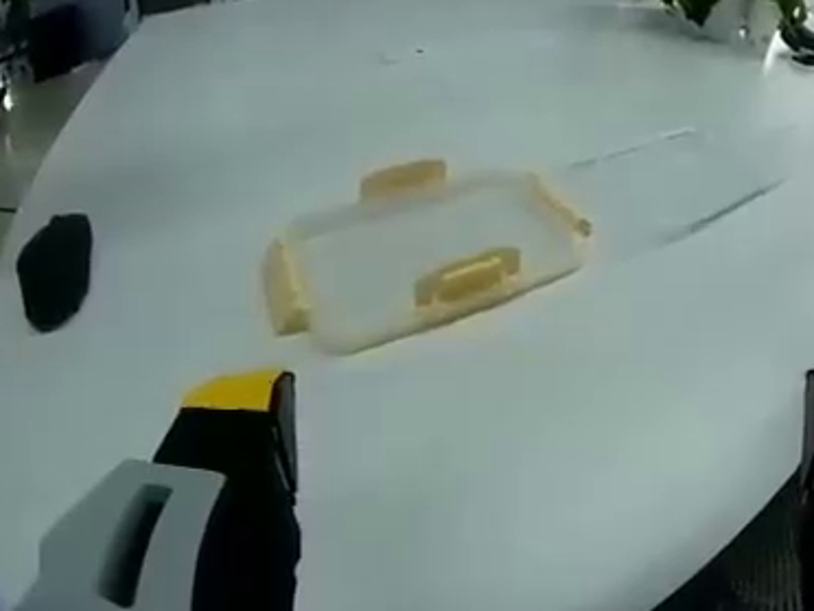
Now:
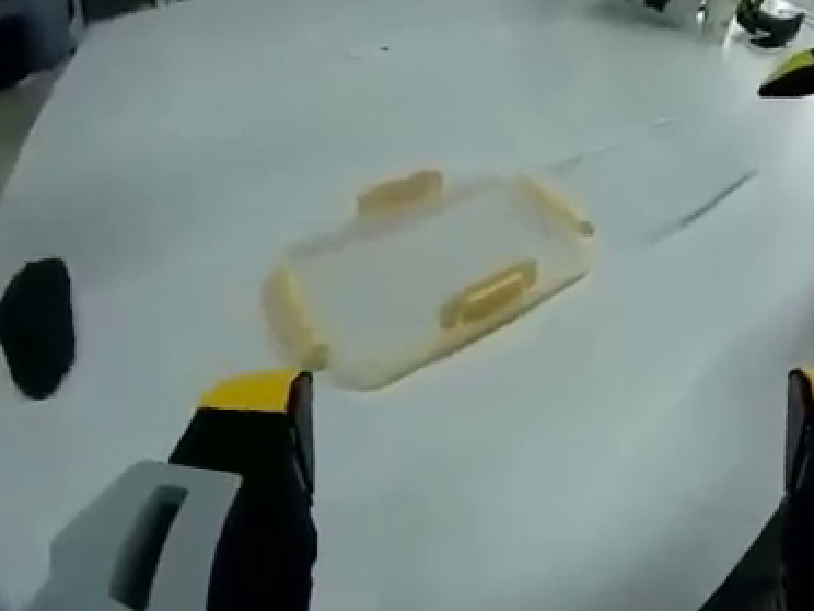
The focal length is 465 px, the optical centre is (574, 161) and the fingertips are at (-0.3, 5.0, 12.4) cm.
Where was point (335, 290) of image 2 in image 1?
[330, 264]
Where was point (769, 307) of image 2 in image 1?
[781, 316]
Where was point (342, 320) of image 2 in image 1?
[330, 291]
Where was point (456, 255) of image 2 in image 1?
[447, 241]
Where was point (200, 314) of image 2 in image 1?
[203, 275]
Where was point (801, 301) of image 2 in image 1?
out of view
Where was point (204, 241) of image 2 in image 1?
[218, 213]
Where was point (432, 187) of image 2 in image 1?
[434, 175]
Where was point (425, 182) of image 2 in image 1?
[428, 171]
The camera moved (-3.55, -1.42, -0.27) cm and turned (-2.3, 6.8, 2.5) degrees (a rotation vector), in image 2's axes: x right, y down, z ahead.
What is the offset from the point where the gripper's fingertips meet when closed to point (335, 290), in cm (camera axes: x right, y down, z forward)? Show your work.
In image 1: (330, 264)
Lens distortion: large, but it has little effect on this depth
Without the rotation = (330, 264) rotated by (2.3, -6.8, -2.5) degrees = (262, 264)
Disparity in x = 262 - 335 = -73 px
Pixels from centre = 262 - 574 = -312 px
Depth = (focal length * move right - pixels from centre * move ahead) / disparity = (465 * (-3.55) - (-312) * (-0.27)) / (-73) = (-1650.75 - 84.24) / (-73) = -1734.99 / (-73) = 23.8 cm
Right of the camera ≈ -13.9 cm
Down from the camera ≈ 7.4 cm
Offset = (right, down, depth) - fingertips = (-13.9, 7.4, 23.8) - (-0.3, 5.0, 12.4) = (-13.6, 2.4, 11.4) cm
Between the fingers? no
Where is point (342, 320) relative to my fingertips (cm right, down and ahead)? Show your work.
In image 1: (330, 291)
Lens distortion: large, but it has little effect on this depth
Without the rotation = (330, 291) rotated by (2.3, -6.8, -2.5) degrees = (264, 292)
Disparity in x = 264 - 342 = -78 px
Pixels from centre = 264 - 574 = -310 px
Depth = (focal length * move right - pixels from centre * move ahead) / disparity = (465 * (-3.55) - (-310) * (-0.27)) / (-78) = (-1650.75 - 83.7) / (-78) = -1734.45 / (-78) = 22.2 cm
Right of the camera ≈ -12.7 cm
Down from the camera ≈ 8.7 cm
Offset = (right, down, depth) - fingertips = (-12.7, 8.7, 22.2) - (-0.3, 5.0, 12.4) = (-12.4, 3.7, 9.8) cm
Between the fingers? no
